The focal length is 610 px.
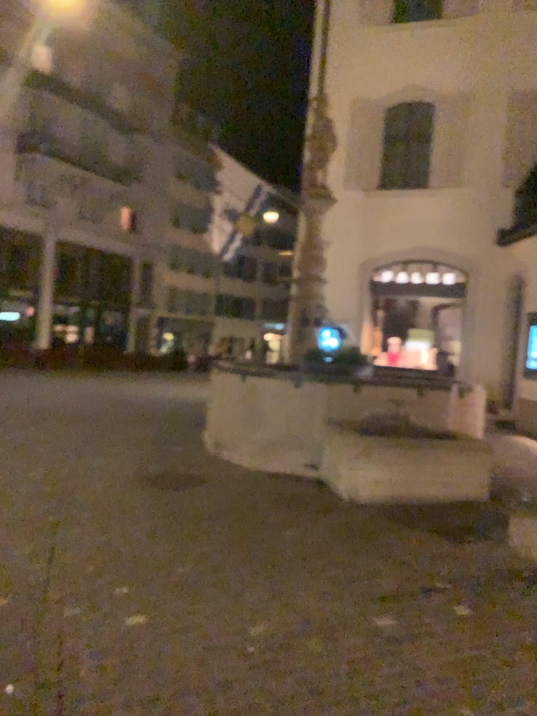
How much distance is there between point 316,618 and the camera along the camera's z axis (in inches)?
131

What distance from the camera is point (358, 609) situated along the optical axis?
3.44 m

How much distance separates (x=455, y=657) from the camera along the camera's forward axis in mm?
3004

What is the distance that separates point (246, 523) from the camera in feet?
15.9

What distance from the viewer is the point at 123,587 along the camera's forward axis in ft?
11.8

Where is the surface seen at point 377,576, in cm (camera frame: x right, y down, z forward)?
(72, 147, 393)

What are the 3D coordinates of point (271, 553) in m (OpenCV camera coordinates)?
(0.03, 1.43, 4.24)

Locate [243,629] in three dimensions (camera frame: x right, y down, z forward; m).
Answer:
(-0.13, 1.46, 3.16)

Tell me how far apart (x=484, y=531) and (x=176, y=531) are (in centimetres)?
247

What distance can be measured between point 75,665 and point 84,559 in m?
1.23

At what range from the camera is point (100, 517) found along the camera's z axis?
15.5ft

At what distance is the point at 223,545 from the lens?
4.36m

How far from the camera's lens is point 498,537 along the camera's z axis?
4.77 m

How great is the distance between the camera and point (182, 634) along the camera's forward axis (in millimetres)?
3088
